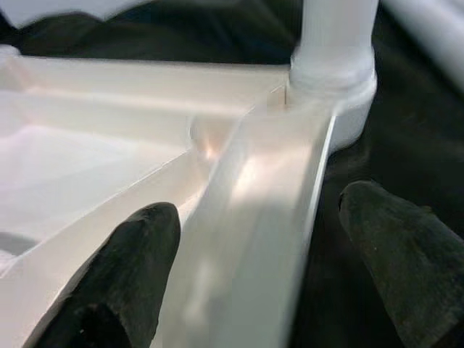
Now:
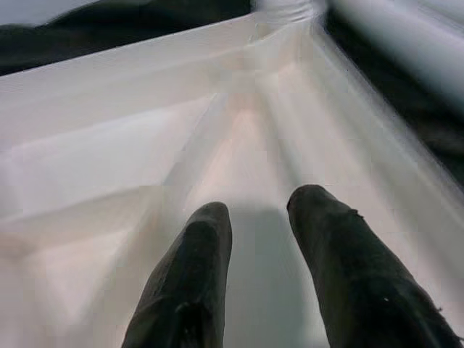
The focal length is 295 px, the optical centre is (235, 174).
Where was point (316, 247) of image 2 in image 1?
on the gripper
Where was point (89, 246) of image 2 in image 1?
hidden
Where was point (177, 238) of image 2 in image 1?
on the gripper
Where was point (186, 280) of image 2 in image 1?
on the gripper
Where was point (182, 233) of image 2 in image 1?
on the gripper
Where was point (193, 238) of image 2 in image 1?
on the gripper
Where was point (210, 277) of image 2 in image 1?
on the gripper
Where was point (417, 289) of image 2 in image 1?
on the gripper
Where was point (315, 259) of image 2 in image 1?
on the gripper
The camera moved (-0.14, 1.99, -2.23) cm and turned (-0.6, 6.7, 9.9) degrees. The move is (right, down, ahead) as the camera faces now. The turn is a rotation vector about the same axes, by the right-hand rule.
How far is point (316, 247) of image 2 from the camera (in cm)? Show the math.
Same point in image 1: it moves with the camera, so can't triangulate
Estimated depth ≈ 7.6 cm
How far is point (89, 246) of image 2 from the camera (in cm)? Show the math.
Same point in image 1: hidden, so can't triangulate
Estimated depth ≈ 12.8 cm
